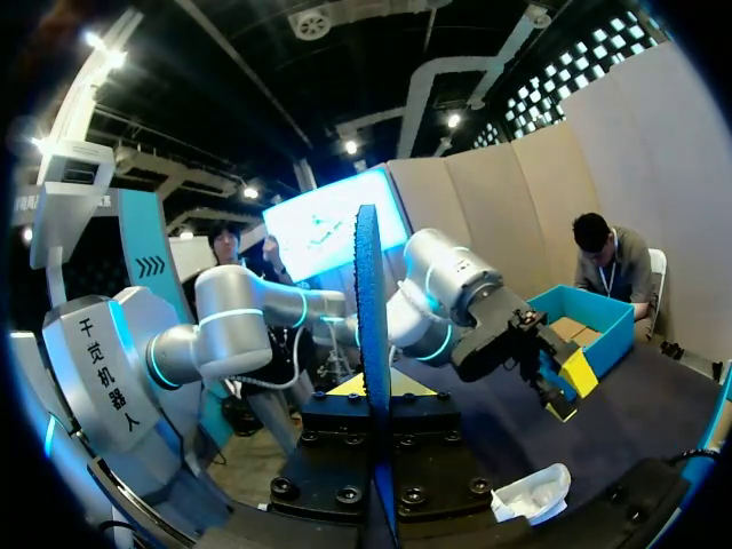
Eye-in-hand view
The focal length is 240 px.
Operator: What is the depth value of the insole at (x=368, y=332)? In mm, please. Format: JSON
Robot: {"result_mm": 81}
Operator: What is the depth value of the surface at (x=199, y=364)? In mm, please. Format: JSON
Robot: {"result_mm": 304}
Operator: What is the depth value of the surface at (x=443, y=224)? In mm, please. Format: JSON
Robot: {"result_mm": 2093}
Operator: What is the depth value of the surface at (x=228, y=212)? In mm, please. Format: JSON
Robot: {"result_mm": 4554}
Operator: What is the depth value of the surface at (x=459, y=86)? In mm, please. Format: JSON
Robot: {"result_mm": 3370}
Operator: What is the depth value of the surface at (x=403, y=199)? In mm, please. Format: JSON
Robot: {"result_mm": 1896}
